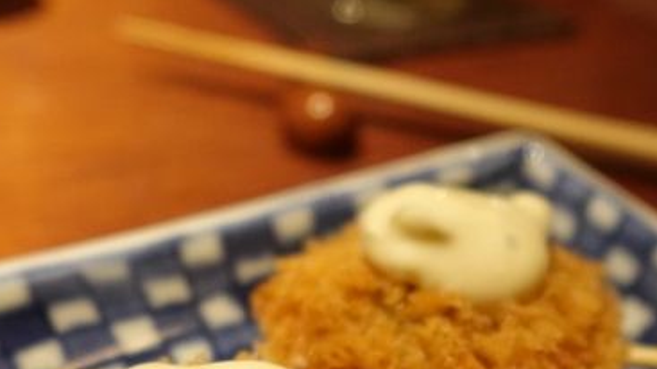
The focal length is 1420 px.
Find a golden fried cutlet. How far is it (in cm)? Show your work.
Position in the image: (443, 341)
Edge pixels: (253, 308), (622, 362)
Size in pixels = sqrt((622 - 253)^2 + (362 - 308)^2) = 373 px
Physical size: about 6.0 cm
Distance = focal length * physical size / size in pixels = 1420 * 6.0 / 373 = 22.8 cm
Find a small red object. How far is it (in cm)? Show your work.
Position in the image: (319, 122)
Edge pixels: (281, 102), (355, 142)
Size in pixels = sqrt((355 - 281)^2 + (142 - 102)^2) = 84 px
Physical size: about 1.9 cm
Distance = focal length * physical size / size in pixels = 1420 * 1.9 / 84 = 32.1 cm
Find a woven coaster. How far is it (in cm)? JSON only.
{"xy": [326, 34], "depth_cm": 37.9}
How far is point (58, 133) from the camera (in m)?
0.33
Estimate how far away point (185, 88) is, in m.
0.35
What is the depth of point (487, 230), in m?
0.23
